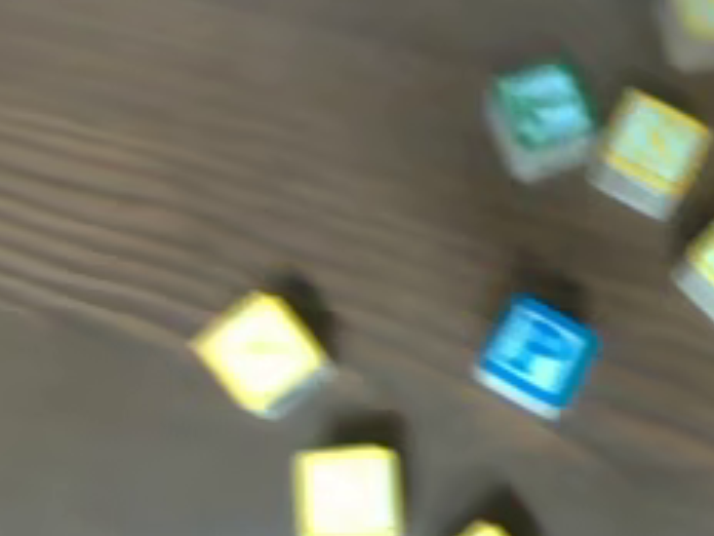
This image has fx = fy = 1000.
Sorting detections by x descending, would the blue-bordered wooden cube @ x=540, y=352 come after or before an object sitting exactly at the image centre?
before

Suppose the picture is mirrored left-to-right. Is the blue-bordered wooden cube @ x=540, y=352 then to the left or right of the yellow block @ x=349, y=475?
left

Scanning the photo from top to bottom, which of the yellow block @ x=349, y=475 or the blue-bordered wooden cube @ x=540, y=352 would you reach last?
the yellow block

